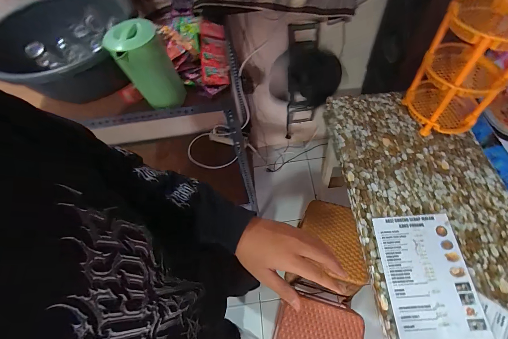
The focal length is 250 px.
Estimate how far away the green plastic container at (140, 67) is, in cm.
59.6
